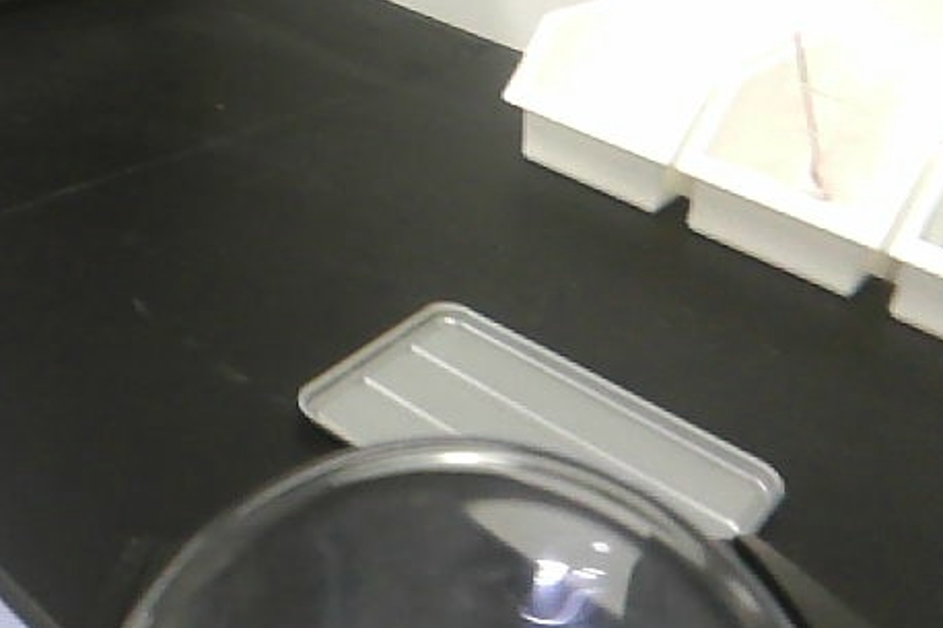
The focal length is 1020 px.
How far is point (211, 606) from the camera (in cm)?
10.4
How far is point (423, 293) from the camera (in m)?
0.674
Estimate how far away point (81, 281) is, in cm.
64.7
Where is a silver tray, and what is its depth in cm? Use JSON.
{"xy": [447, 371], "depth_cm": 60.4}
